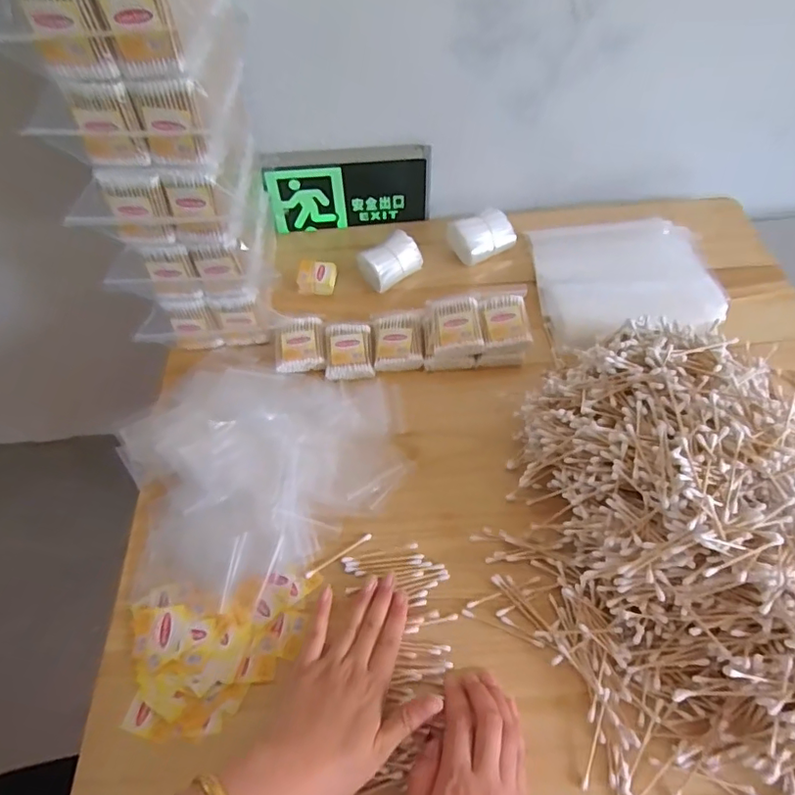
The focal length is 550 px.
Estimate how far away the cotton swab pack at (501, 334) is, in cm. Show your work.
Endpoints: (506, 293), (505, 366)
Physical span ≈ 8.5 cm
Span in pixels = √((506 - 505)² + (366 - 293)²) = 73 px
Depth = focal length · physical span / span in pixels = 550 · 8.5 / 73 = 64.0 cm
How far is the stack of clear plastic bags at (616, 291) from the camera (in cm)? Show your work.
Endpoints: (541, 311), (718, 283)
Physical span ≈ 22.3 cm
Span in pixels = √((718 - 541)² + (311 - 283)²) = 179 px
Depth = focal length · physical span / span in pixels = 550 · 22.3 / 179 = 68.5 cm
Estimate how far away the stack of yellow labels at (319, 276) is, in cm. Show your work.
Endpoints: (296, 277), (336, 277)
Physical span ≈ 5.2 cm
Span in pixels = 336 - 296 = 40 px
Depth = focal length · physical span / span in pixels = 550 · 5.2 / 40 = 71.5 cm
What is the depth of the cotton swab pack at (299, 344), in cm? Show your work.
Endpoints: (299, 317), (299, 373)
Physical span ≈ 6.6 cm
Span in pixels = 373 - 317 = 56 px
Depth = focal length · physical span / span in pixels = 550 · 6.6 / 56 = 64.8 cm
